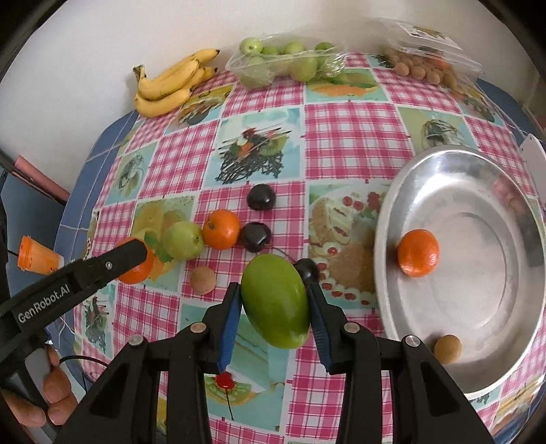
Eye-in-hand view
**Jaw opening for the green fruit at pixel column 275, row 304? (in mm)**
~34 millimeters

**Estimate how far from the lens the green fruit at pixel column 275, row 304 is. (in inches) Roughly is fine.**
~4 inches

